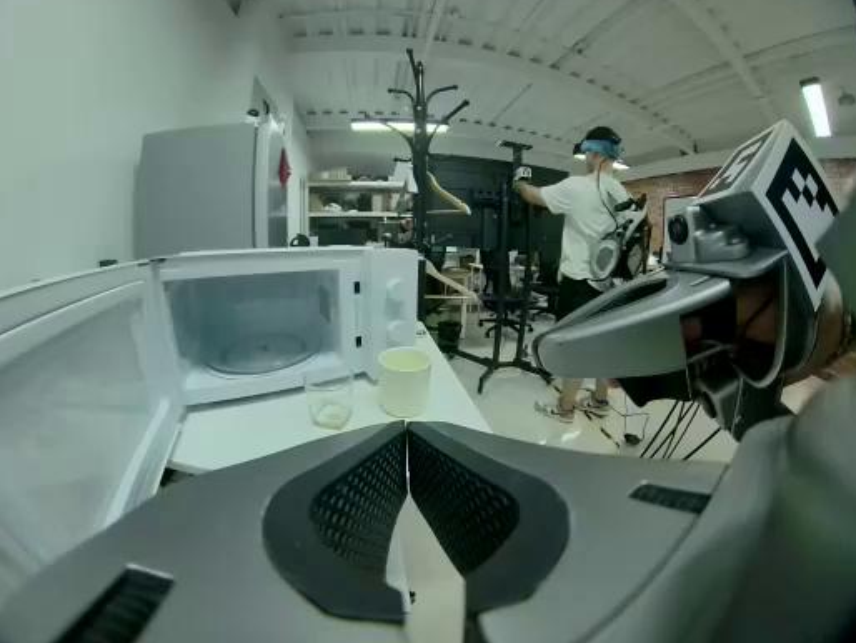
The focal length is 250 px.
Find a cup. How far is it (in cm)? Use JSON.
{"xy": [405, 378], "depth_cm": 36.0}
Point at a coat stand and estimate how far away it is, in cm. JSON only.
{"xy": [425, 157], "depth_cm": 84.0}
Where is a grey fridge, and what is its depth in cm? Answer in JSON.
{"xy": [207, 187], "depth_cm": 72.4}
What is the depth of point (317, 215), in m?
3.348
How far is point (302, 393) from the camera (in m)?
0.418
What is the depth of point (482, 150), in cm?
345.0
